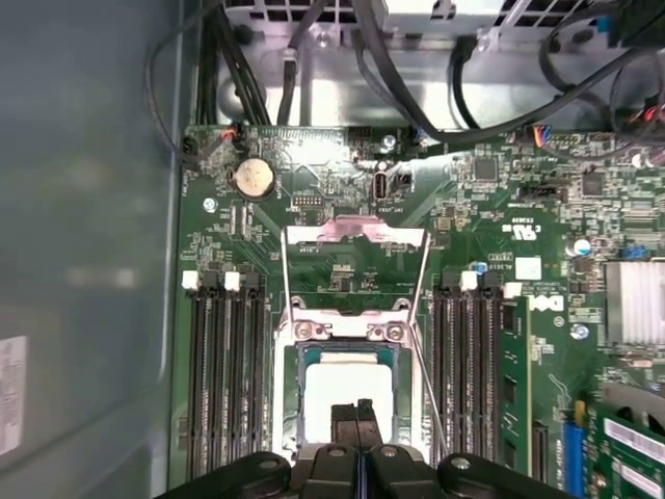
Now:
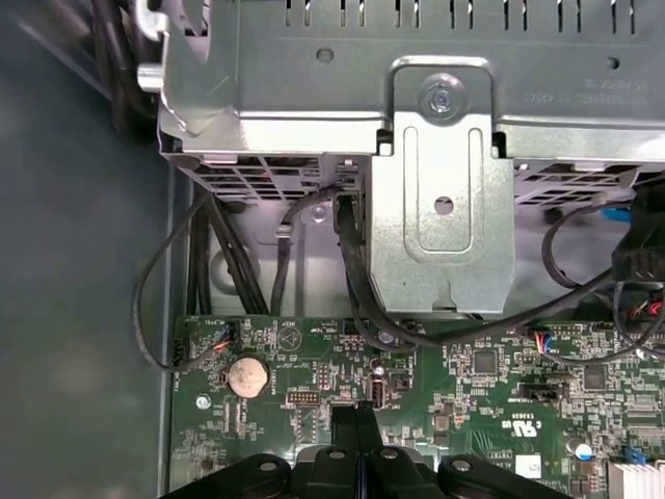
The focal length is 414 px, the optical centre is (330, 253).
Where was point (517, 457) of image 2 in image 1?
[518, 259]
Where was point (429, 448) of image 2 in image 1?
[432, 250]
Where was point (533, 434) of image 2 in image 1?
[533, 237]
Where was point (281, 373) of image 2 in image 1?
[286, 178]
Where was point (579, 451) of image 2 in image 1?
[577, 246]
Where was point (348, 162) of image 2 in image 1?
out of view
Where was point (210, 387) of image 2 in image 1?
[217, 191]
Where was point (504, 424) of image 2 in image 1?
[504, 228]
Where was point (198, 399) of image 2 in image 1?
[206, 201]
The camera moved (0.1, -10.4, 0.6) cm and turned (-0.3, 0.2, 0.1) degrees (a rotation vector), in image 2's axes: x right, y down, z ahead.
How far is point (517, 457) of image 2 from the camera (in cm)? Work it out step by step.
Same point in image 1: (518, 259)
Lens distortion: small
Without the rotation = (518, 259) rotated by (0.3, -0.2, -0.1) degrees = (516, 256)
Disparity in y = 256 − 457 = -201 px
Pixels from centre = 256 − 253 = 3 px
Depth = (focal length × move down − pixels from centre × move ahead) ÷ disparity = (414 × (-10.4) − 3 × 0.6) ÷ (-201) = (-4305.6 − 1.8) ÷ (-201) = -4307.4 ÷ (-201) = 21.4 cm
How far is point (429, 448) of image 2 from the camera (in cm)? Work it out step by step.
Same point in image 1: (432, 250)
Lens distortion: small
Without the rotation = (432, 250) rotated by (0.3, -0.2, -0.1) degrees = (430, 248)
Disparity in y = 248 − 448 = -200 px
Pixels from centre = 248 − 253 = -5 px
Depth = (focal length × move down − pixels from centre × move ahead) ÷ disparity = (414 × (-10.4) − (-5) × 0.6) ÷ (-200) = (-4305.6 − (-3)) ÷ (-200) = -4302.6 ÷ (-200) = 21.5 cm
